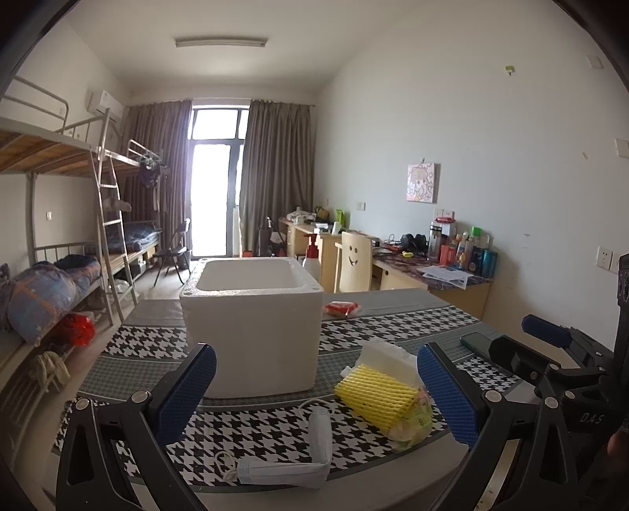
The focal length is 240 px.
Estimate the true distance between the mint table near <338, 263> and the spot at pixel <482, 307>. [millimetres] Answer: no mint table in this image
